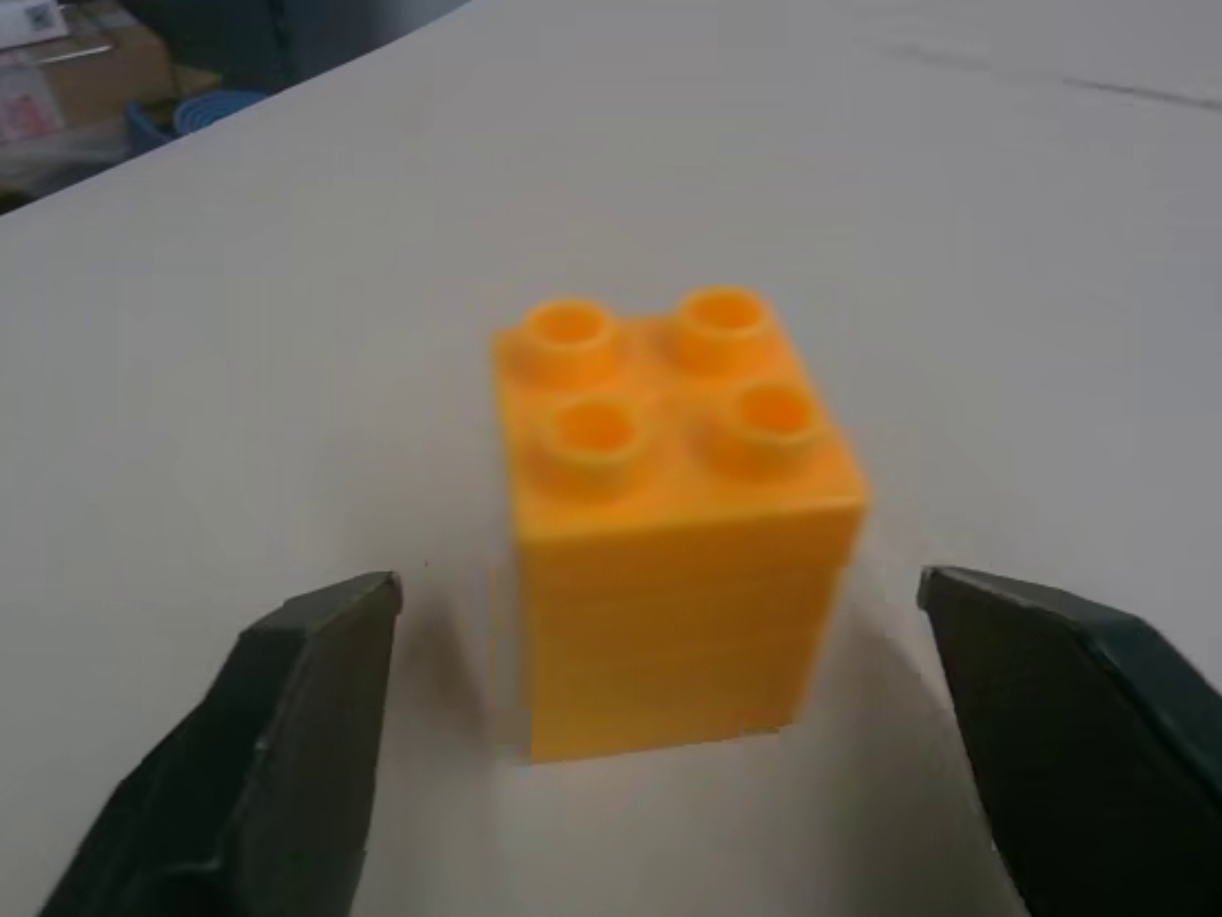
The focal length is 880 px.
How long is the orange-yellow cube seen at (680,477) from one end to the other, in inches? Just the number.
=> 1.9
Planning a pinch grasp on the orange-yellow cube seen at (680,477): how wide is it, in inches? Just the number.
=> 1.2
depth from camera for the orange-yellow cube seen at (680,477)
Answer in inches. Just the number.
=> 3.2
